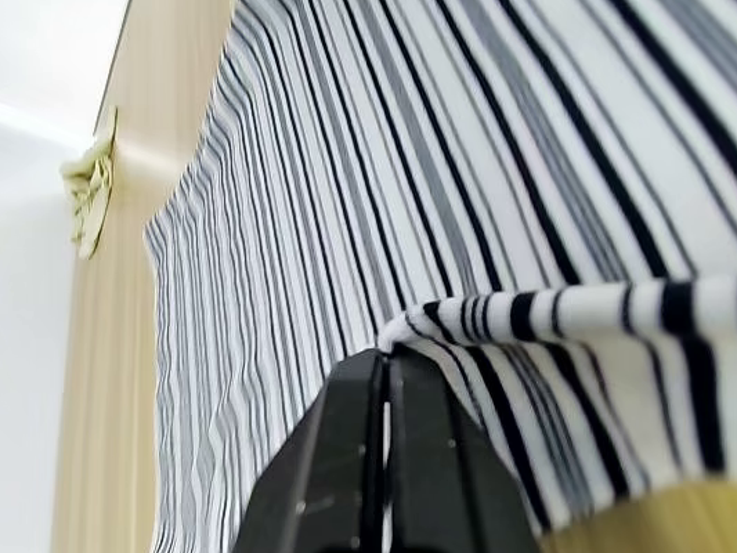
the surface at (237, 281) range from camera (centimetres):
25.9
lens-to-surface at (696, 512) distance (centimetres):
7.7
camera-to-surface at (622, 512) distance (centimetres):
8.2
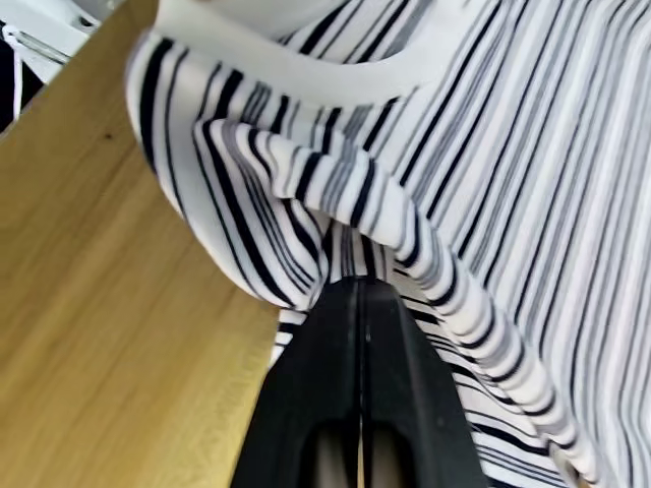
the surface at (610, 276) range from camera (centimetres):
16.1
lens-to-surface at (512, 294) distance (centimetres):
13.8
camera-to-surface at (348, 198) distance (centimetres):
8.5
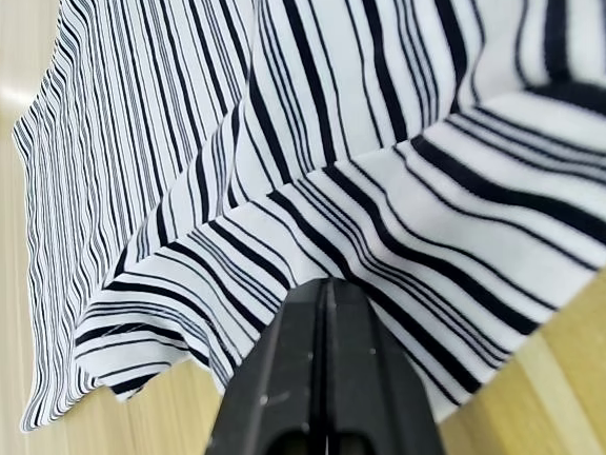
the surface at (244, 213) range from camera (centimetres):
11.5
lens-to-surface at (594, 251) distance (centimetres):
6.4
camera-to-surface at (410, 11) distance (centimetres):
8.5
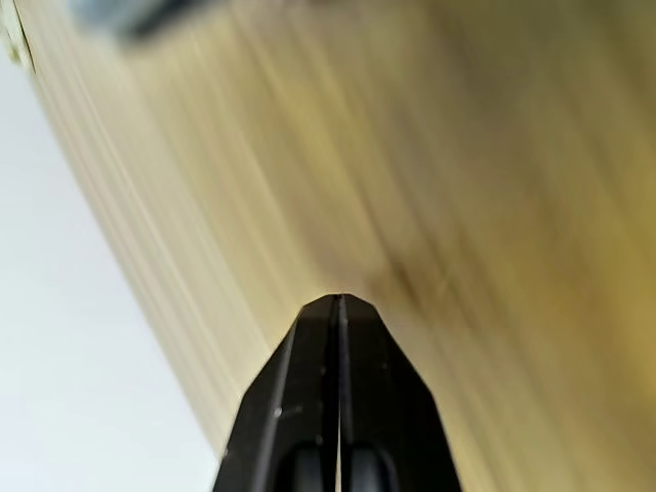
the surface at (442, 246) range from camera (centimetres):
7.5
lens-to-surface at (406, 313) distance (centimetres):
9.0
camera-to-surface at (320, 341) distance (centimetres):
7.0
